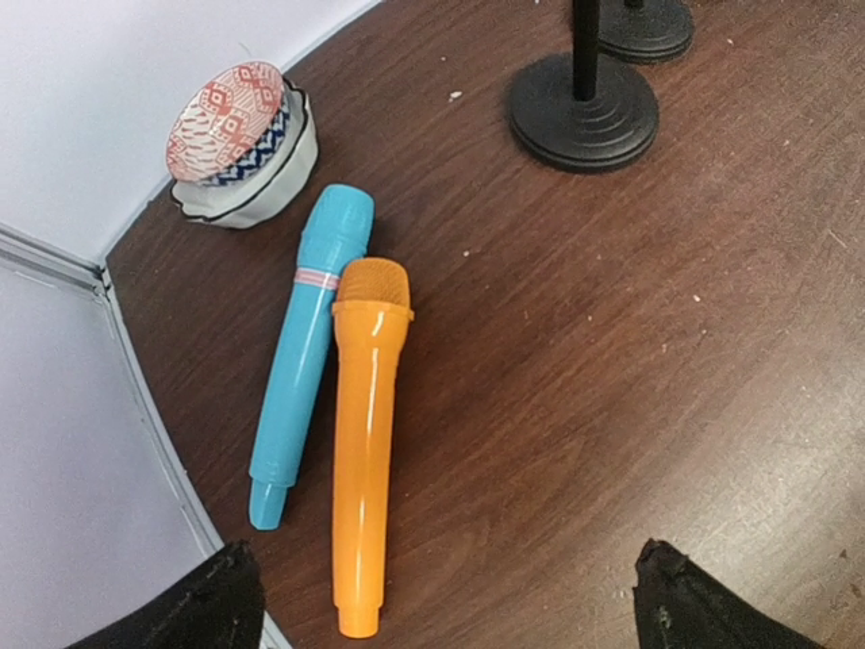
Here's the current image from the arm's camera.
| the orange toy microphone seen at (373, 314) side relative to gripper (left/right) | left |
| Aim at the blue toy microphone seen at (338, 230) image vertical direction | up |
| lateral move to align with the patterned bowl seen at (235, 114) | 0.191 m to the left |
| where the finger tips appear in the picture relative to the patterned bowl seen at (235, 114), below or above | below |
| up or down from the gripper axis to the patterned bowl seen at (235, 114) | up |
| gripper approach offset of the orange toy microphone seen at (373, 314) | 0.175 m |
